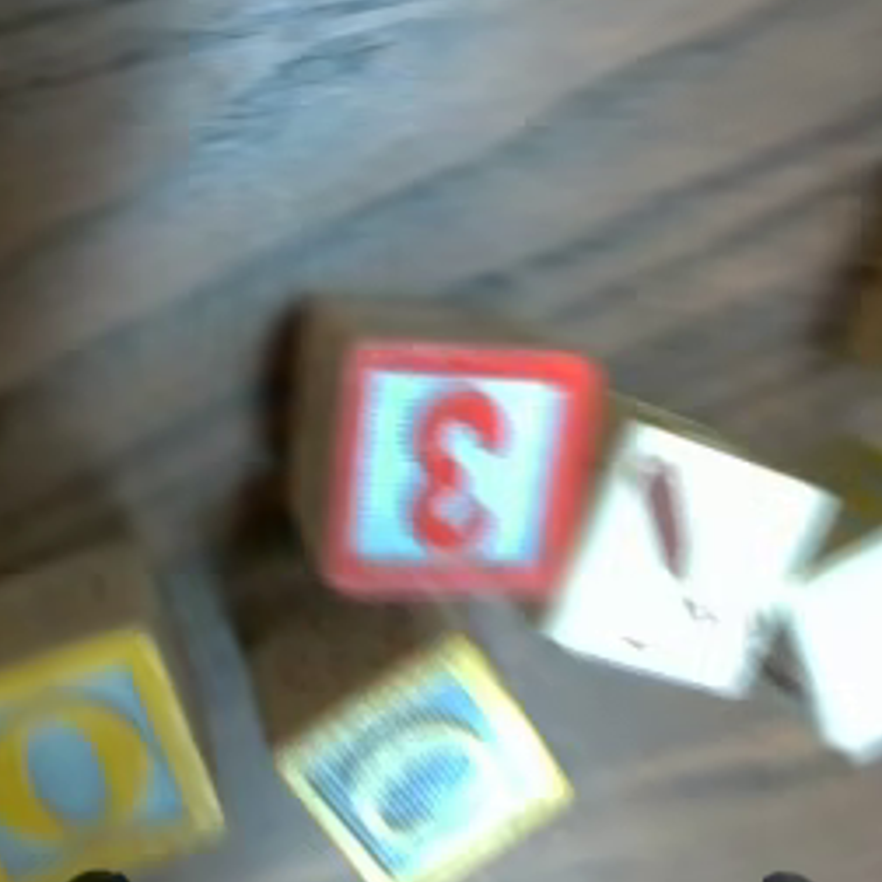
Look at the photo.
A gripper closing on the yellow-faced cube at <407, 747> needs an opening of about 2.9 cm.
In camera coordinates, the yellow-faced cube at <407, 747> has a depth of 14.3 cm.
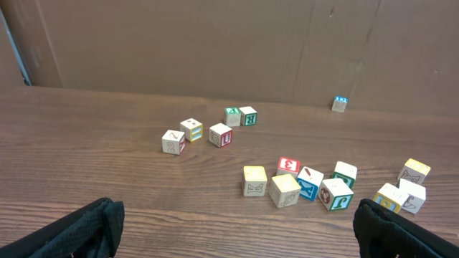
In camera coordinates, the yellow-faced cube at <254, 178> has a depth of 31.7 cm.
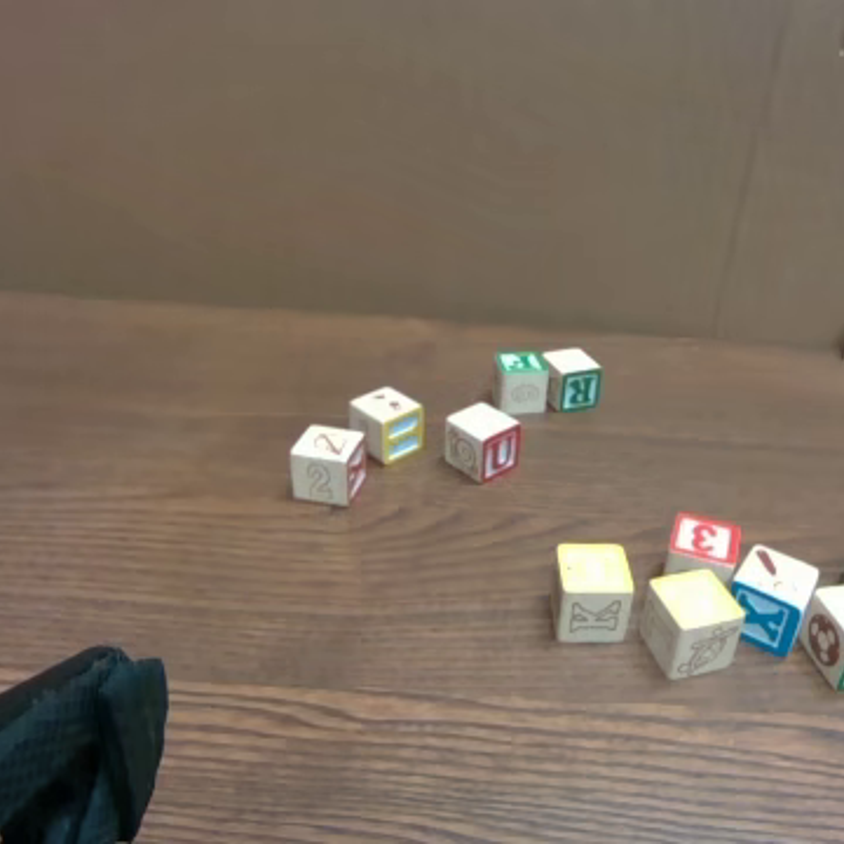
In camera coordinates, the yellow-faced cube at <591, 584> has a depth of 31.6 cm.
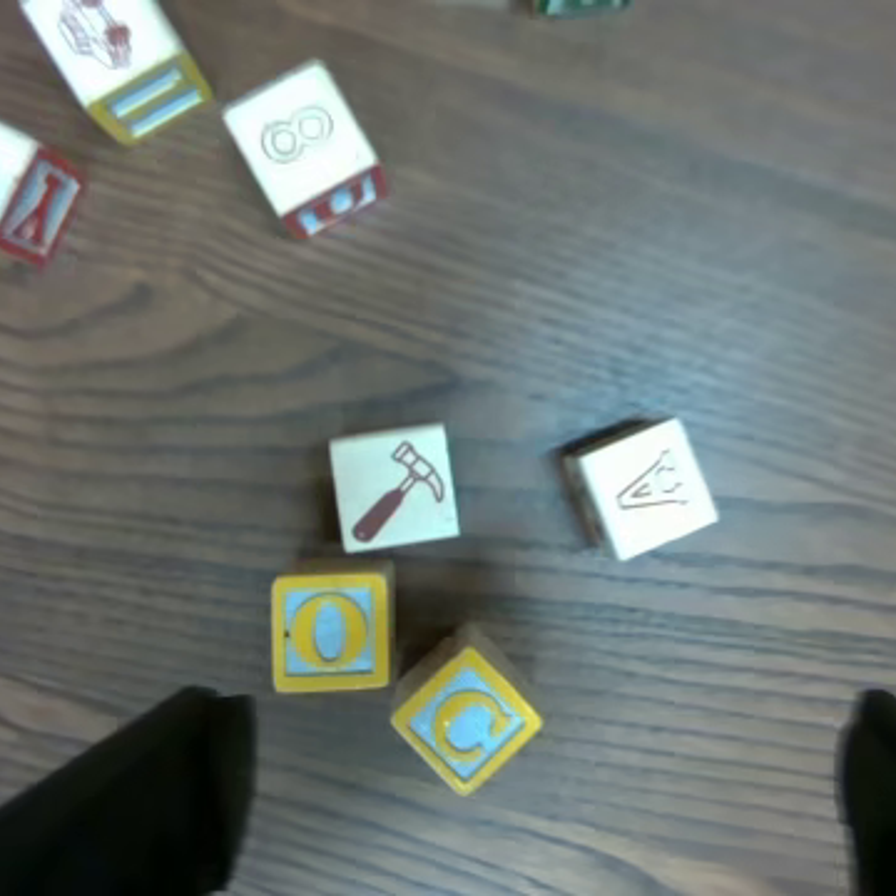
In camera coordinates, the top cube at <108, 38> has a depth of 20.4 cm.
